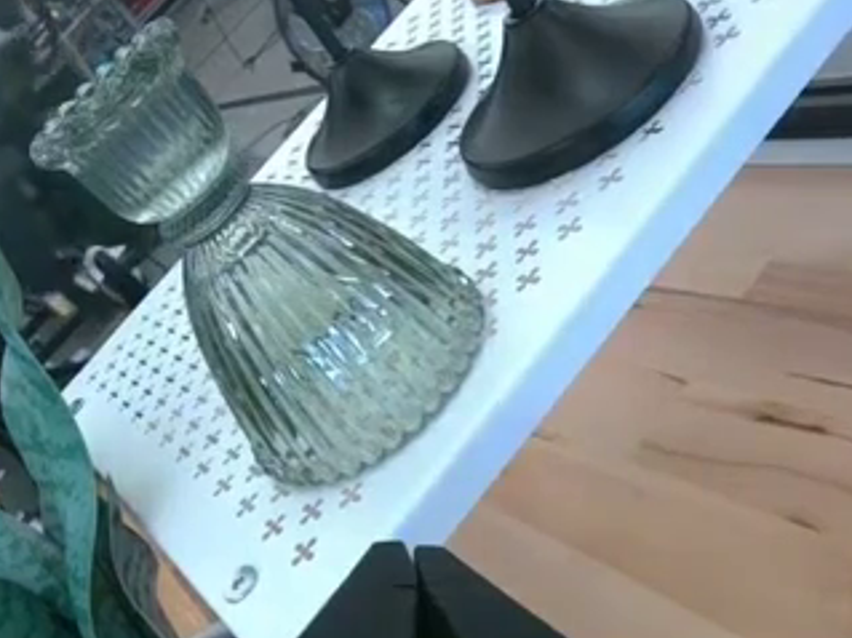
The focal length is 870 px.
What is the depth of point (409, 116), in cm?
28.3
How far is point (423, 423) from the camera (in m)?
0.19
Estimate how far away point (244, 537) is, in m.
0.21
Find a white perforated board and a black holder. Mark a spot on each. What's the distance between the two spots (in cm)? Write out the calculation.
White perforated board: at (562, 244), depth ≈ 20.1 cm
Black holder: at (599, 62), depth ≈ 21.5 cm
Difference in the image plane ≈ 5.0 cm
Depth difference = 21.5 - 20.1 = 1.4 cm
Distance = sqrt(difference in the image plane^2 + depth difference^2) = sqrt(5.0^2 + 1.4^2) = 5.2 cm
